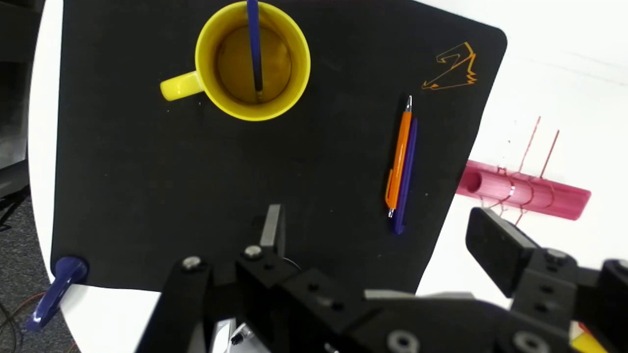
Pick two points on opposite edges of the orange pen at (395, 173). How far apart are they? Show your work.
True size: about 13.6 cm
Edges: (388, 215), (408, 98)
Size in the image = sqrt((408 - 388)^2 + (215 - 98)^2) = 119 px
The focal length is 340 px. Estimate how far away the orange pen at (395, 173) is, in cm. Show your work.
Depth = focal length * true size / size in the image = 340 * 13.6 / 119 = 38.9 cm
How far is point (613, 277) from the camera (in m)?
0.10
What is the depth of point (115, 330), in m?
0.40
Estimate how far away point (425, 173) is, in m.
0.39
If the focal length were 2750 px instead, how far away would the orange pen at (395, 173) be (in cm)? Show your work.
Depth = focal length * true size / size in the image = 2750 * 13.6 / 119 = 314.3 cm
